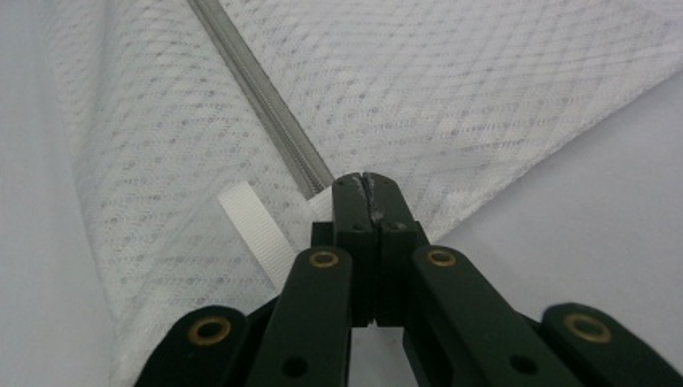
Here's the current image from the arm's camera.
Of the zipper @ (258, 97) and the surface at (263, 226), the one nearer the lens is the surface at (263, 226).
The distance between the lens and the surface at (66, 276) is 124 mm.
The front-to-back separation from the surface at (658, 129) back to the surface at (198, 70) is 24 mm.
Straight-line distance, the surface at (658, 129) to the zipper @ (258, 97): 138 mm.
